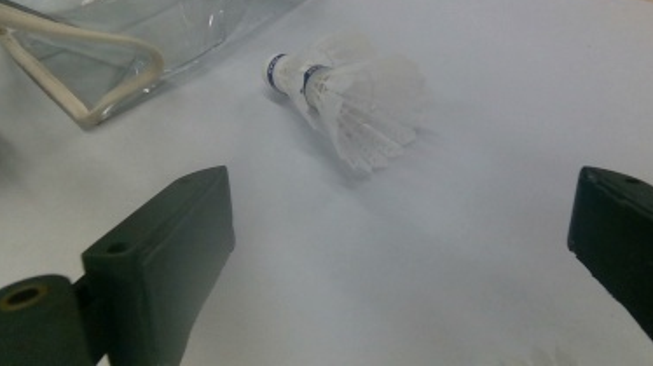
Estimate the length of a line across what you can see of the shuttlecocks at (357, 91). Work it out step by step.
Real size: about 7.9 cm
Opposite edges: (312, 44), (407, 144)
Size in pixels = sqrt((407 - 312)^2 + (144 - 44)^2) = 138 px
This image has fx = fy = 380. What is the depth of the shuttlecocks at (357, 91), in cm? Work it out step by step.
Distance from the camera = focal length * real size / size in pixels = 380 * 7.9 / 138 = 21.8 cm
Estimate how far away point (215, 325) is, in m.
0.168
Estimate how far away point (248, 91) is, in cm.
26.9
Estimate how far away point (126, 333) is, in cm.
6.1
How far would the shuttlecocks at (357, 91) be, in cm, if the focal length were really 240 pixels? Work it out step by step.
Distance from the camera = focal length * real size / size in pixels = 240 * 7.9 / 138 = 13.7 cm
